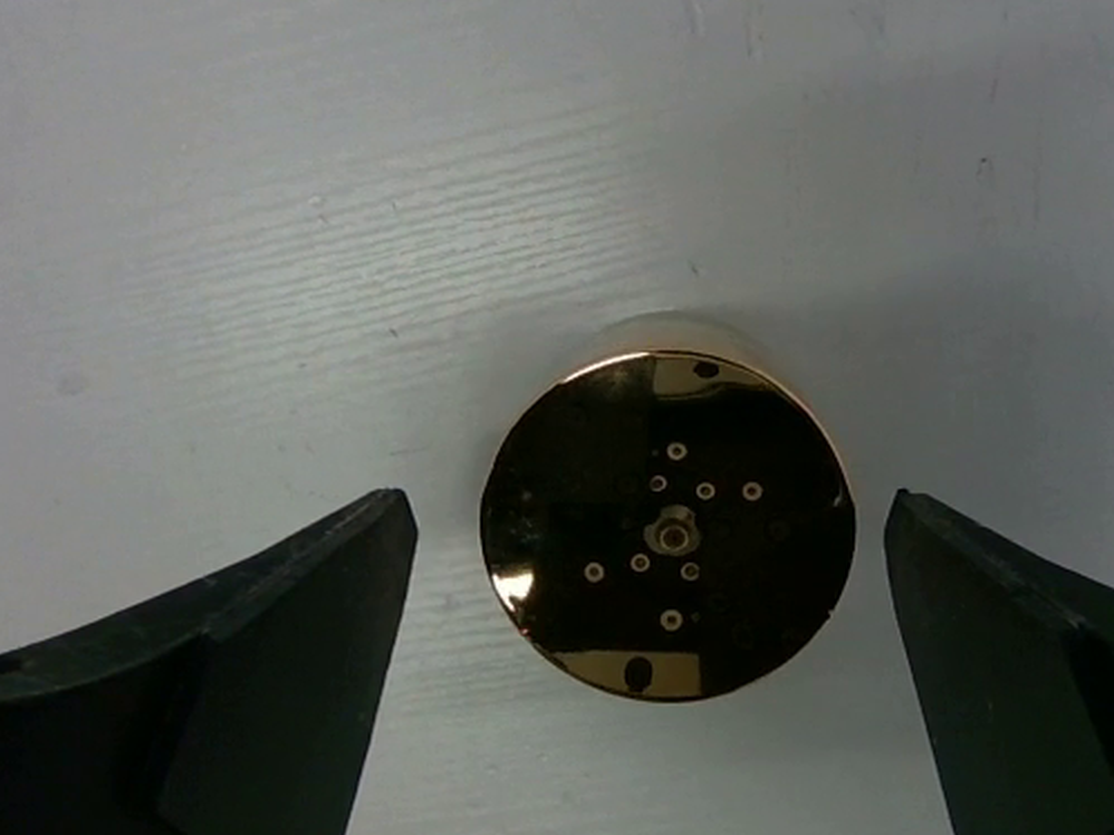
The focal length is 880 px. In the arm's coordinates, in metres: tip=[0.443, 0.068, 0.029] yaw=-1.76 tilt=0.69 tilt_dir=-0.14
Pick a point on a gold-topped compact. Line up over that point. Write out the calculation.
Gold-topped compact: at (668, 536)
Spot straight below the gripper: (644, 510)
Error right in the image ≈ 0.005 m
Error up in the image ≈ 0.003 m
Image right, in the arm's axes = (cos(yaw), sin(yaw)) = (cos(-1.76), sin(-1.76)) = (-0.188, -0.982)
Image up, in the arm's axes = (-sin(yaw), cos(yaw)) = (0.982, -0.188)
Move = error right × image right + error up × image up = 0.005 × (-0.188, -0.982) + 0.003 × (0.982, -0.188) = (0.002, -0.005) m
Target = tip + move = (0.443, 0.068) + (0.002, -0.005) = (0.445, 0.063) m
Length of the move = √(0.002² + (-0.005)²) = 0.005 m
Lined up before moving (within 0.02 m)? 0.005 < 0.02, so yes
